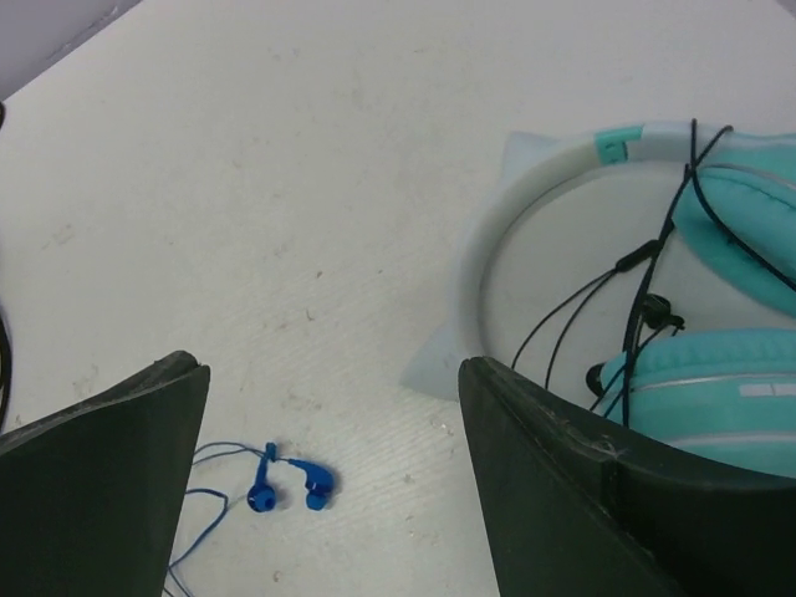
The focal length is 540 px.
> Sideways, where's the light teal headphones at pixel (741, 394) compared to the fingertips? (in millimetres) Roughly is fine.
150 millimeters to the right
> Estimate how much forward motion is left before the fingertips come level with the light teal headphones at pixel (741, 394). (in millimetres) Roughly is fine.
16 millimeters
